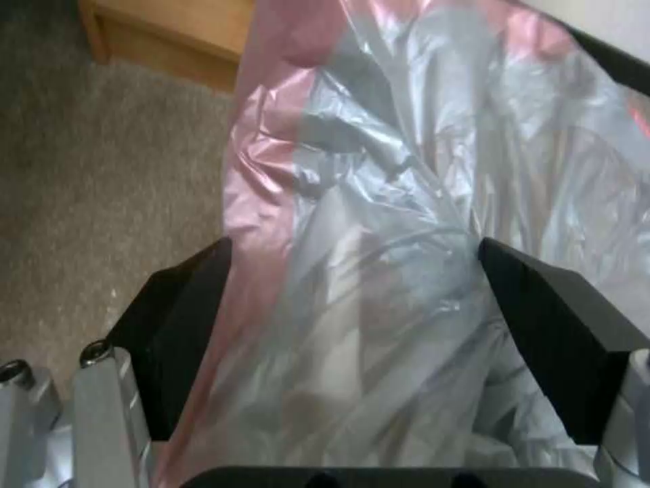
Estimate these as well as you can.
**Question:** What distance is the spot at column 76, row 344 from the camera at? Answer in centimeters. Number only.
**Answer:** 32.9

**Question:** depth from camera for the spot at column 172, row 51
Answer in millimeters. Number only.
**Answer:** 413

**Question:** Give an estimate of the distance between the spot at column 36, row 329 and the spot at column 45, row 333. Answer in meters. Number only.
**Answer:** 0.008

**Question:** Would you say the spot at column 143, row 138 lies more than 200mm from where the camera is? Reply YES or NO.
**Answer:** YES

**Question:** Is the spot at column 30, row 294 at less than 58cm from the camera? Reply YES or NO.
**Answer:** YES

